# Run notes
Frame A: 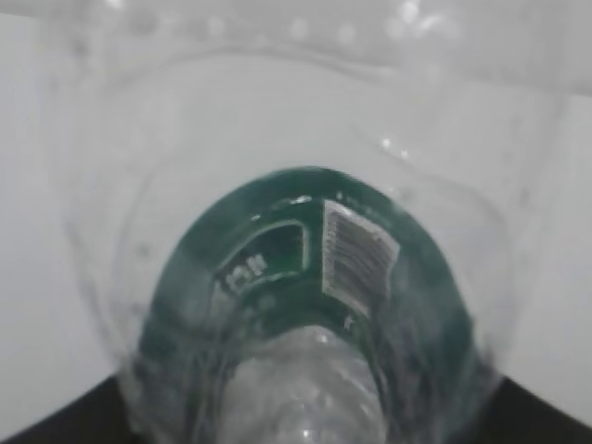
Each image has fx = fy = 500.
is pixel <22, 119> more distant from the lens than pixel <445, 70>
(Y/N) N
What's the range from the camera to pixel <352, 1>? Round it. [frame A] Approx. 34 centimetres
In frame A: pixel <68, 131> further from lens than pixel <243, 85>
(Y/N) N
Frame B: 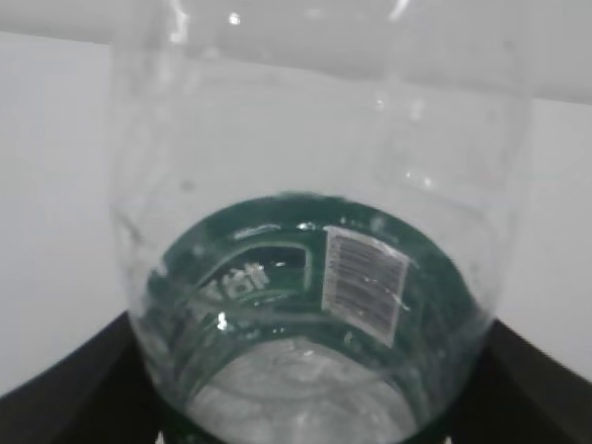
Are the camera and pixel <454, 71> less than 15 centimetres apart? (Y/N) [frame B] N
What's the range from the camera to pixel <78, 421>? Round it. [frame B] Approx. 7 centimetres
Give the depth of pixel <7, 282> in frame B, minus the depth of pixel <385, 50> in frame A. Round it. -15 centimetres
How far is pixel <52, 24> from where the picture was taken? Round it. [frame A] Approx. 36 centimetres
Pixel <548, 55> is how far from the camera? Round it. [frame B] Approx. 34 centimetres
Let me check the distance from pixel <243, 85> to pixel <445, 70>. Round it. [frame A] Approx. 14 centimetres
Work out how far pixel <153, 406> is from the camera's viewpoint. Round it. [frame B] Approx. 11 centimetres
